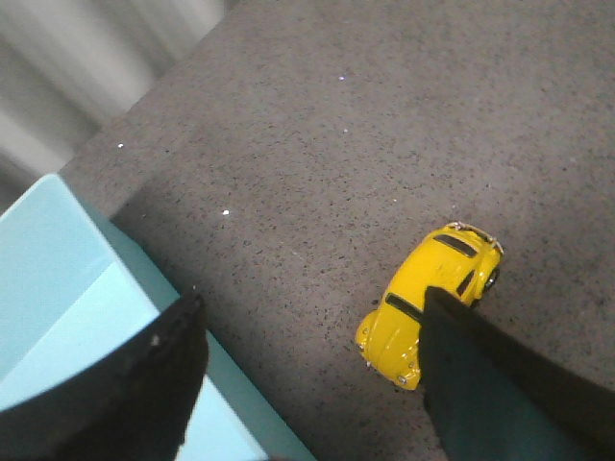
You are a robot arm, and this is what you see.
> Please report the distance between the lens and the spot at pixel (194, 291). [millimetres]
Around 373 mm.
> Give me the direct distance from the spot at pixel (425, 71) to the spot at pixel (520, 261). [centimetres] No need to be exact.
Around 19 cm.
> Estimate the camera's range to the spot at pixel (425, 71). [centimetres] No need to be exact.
Around 40 cm.
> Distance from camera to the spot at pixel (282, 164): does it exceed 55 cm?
No.
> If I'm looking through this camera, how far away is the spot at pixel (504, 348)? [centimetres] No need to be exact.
Around 8 cm.
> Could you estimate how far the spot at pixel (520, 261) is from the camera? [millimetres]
Around 295 mm.
